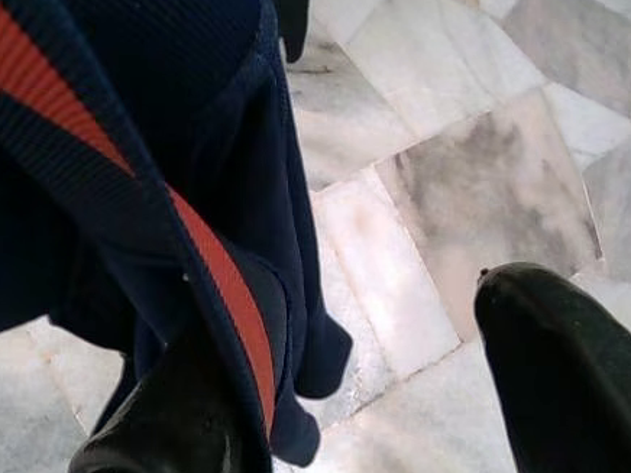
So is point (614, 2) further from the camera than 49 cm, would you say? yes
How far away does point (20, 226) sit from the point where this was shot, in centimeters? 10.8 cm
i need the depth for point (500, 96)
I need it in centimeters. 106.6 cm
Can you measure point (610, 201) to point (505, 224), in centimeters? 20.1 cm
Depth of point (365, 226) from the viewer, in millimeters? 912 mm
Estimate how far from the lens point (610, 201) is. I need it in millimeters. 1011 mm
